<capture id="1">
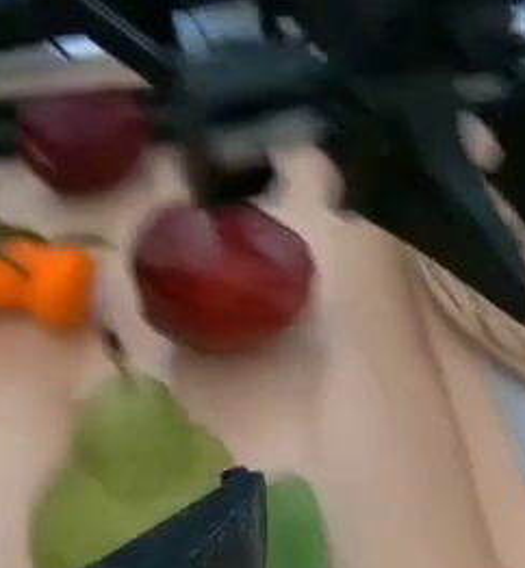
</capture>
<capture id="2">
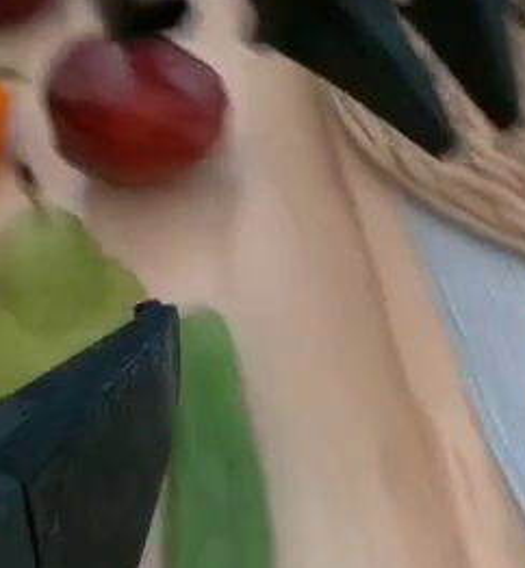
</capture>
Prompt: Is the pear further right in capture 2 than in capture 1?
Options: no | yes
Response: no

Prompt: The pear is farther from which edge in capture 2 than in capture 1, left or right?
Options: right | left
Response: right

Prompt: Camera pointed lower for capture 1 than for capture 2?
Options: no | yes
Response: no

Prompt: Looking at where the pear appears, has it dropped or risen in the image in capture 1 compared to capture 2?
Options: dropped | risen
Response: dropped

